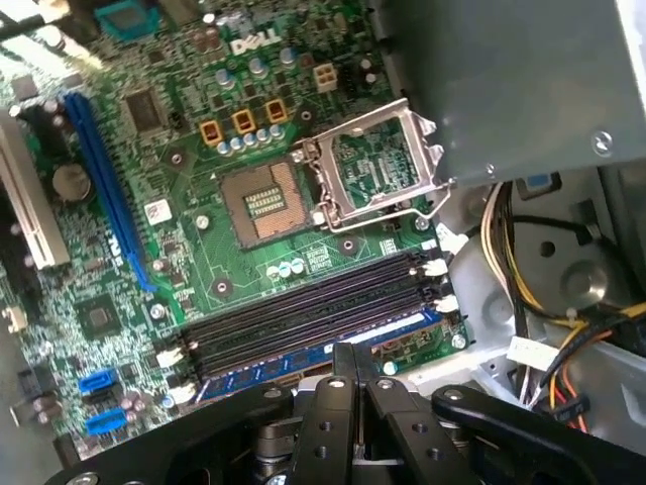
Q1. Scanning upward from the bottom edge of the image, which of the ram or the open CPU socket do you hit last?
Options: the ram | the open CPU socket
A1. the open CPU socket

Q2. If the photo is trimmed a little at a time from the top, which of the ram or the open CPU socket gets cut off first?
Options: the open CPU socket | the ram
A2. the open CPU socket

